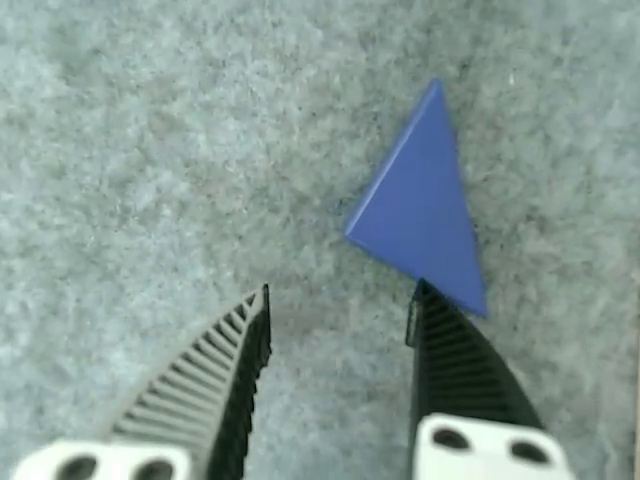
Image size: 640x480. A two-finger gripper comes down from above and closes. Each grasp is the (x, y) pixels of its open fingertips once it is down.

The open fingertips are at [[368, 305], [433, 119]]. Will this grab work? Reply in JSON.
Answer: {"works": false, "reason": "finger_hits_object"}

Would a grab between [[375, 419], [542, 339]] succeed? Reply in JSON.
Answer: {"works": false, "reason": "misses"}

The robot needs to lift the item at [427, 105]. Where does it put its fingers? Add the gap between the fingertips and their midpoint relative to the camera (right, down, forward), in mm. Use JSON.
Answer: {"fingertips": [[309, 250], [490, 179]], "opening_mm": 56, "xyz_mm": [23, -8, 129]}

